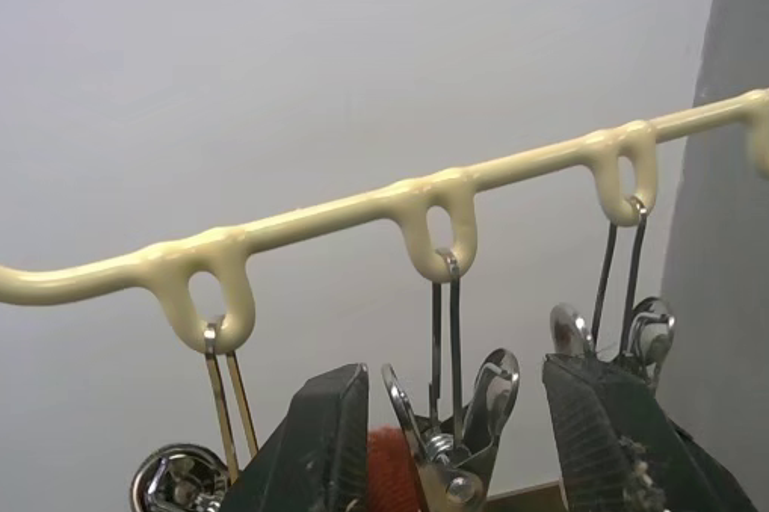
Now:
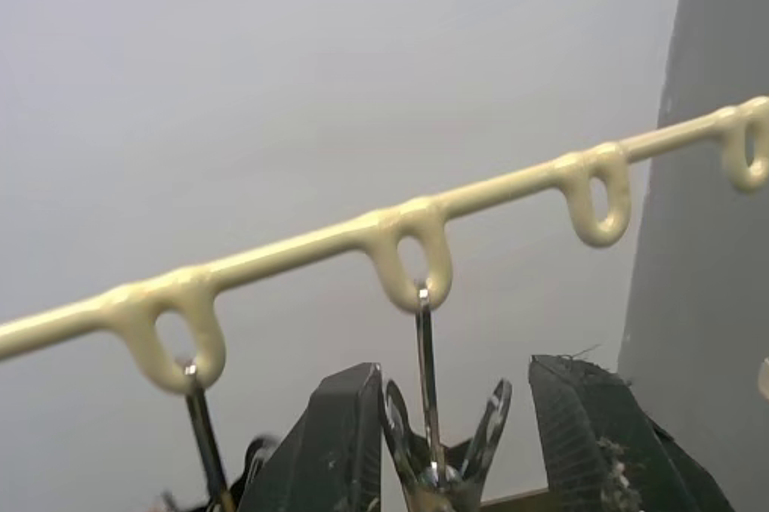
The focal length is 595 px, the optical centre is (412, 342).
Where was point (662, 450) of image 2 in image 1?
on the gripper
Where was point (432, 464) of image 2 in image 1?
on the gripper
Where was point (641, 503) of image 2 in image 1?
on the gripper
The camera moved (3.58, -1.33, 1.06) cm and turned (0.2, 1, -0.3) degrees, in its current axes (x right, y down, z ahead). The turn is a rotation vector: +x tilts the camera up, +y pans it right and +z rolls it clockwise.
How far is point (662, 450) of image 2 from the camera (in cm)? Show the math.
Same point in image 1: it moves with the camera, so can't triangulate
Depth by eye ≈ 7.2 cm
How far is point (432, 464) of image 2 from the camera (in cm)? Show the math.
Same point in image 1: it moves with the camera, so can't triangulate
Depth by eye ≈ 11.1 cm
